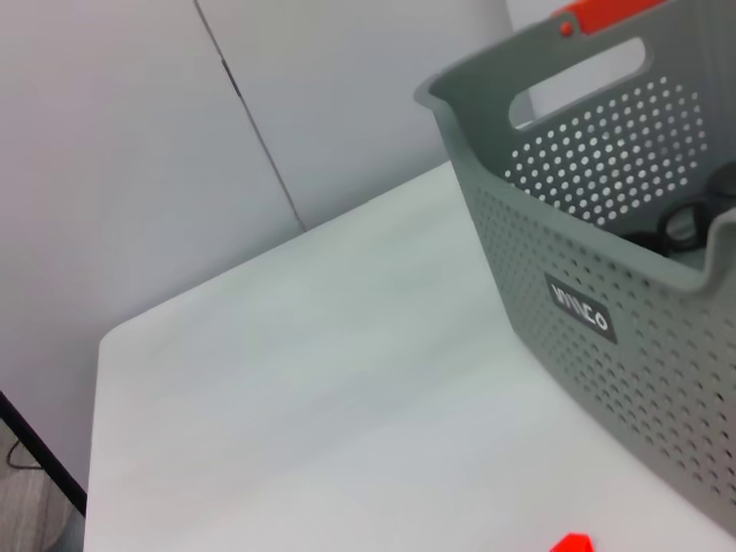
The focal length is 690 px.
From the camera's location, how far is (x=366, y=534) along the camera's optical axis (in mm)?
409

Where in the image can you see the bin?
(599,230)

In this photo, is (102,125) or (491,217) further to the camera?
(102,125)

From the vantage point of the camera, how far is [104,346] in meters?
0.769

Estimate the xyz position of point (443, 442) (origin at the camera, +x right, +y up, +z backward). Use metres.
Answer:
(0.044, -0.105, -0.448)

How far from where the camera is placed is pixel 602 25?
0.476m

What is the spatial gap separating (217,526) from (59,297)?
440 mm

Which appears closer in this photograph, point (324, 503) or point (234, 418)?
point (324, 503)

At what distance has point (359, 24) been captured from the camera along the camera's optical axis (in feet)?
2.595

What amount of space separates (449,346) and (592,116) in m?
0.197

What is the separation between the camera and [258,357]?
62.5 centimetres

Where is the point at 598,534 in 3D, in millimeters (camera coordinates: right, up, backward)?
(112, -128, -353)

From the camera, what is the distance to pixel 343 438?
0.487 metres

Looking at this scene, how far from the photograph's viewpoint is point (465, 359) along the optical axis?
50.9 cm

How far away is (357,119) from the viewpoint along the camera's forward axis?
2.727 ft

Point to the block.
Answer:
(572, 543)

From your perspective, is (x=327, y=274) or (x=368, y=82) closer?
(x=327, y=274)

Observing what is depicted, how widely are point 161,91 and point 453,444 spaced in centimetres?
51.7

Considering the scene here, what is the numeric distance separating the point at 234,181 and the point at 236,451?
382 millimetres
